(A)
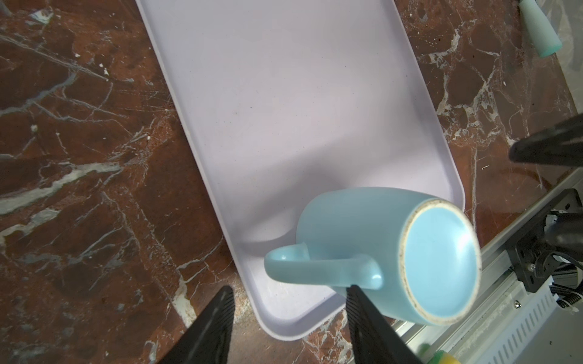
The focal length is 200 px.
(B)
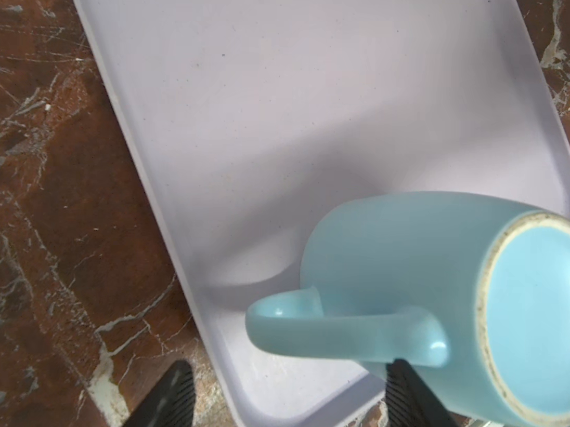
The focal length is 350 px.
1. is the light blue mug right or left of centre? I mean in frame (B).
right
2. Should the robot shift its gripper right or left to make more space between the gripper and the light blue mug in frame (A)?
left
